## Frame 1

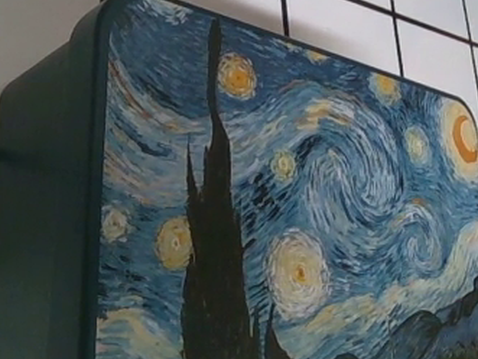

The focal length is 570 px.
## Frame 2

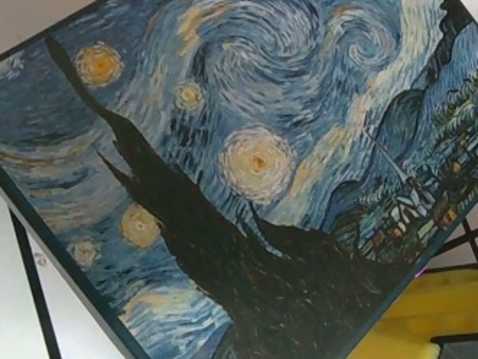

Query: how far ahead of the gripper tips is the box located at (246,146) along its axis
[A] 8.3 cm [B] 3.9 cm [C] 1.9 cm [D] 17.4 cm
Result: A
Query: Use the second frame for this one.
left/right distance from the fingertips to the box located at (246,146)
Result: 0.5 cm left
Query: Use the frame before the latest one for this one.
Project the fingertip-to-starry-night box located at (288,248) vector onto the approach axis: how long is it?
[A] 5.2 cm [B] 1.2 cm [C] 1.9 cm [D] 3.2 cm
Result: A
